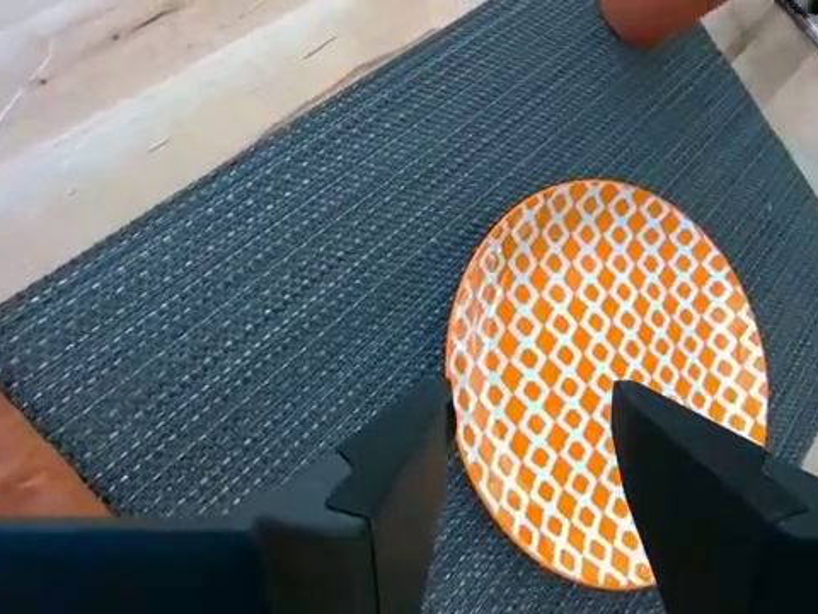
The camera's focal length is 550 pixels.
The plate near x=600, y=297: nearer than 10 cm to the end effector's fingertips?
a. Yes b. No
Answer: b
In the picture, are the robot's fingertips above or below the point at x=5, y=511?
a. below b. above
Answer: b
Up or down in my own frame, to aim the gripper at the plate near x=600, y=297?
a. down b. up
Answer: a
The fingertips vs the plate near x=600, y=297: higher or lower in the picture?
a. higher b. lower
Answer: b
